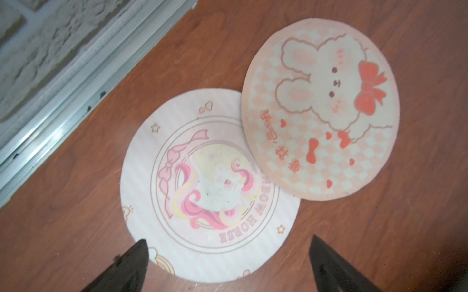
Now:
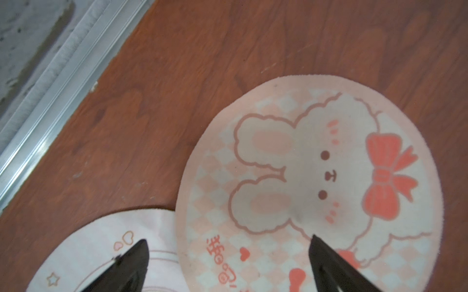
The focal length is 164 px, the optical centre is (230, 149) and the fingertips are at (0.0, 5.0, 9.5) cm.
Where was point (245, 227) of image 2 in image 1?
[284, 107]
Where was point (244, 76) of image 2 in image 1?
[289, 15]
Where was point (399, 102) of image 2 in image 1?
[379, 45]
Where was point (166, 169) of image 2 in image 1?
[236, 66]
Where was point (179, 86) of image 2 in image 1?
[248, 14]
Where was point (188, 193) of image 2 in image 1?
[250, 81]
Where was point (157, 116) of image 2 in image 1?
[233, 31]
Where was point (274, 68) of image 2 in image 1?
[307, 13]
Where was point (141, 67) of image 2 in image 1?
out of view
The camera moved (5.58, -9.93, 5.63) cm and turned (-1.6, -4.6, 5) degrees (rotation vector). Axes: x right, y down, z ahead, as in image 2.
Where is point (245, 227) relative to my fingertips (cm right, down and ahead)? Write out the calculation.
In image 1: (284, 107)
Lens distortion: small
With the camera's turn undone = (284, 107) rotated by (1.6, 4.6, -5) degrees = (295, 95)
Disparity in y = 95 - 227 = -132 px
Pixels from centre = 95 - 149 = -54 px
Depth = (focal length * move down - pixels from centre * move ahead) / disparity = (164 * (-9.93) - (-54) * 5.63) / (-132) = (-1628.52 - (-304.02)) / (-132) = -1324.5 / (-132) = 10.0 cm
Right of the camera ~ 0.9 cm
Down from the camera ~ 4.5 cm
Offset = (right, down, depth) - fingertips = (0.9, 4.5, 10.0) - (0.0, 5.0, 9.5) = (0.9, -0.5, 0.5) cm
Is that point where the fingertips would close? maybe
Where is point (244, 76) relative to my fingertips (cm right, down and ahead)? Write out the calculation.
In image 1: (289, 15)
Lens distortion: small, but non-square pixels can throw off triangulation
Estimated depth ~ 11.0 cm
Right of the camera ~ 0.9 cm
Down from the camera ~ -4.6 cm
Offset = (right, down, depth) - fingertips = (0.9, -4.6, 11.0) - (0.0, 5.0, 9.5) = (0.9, -9.6, 1.5) cm
Is that point where the fingertips would close? no
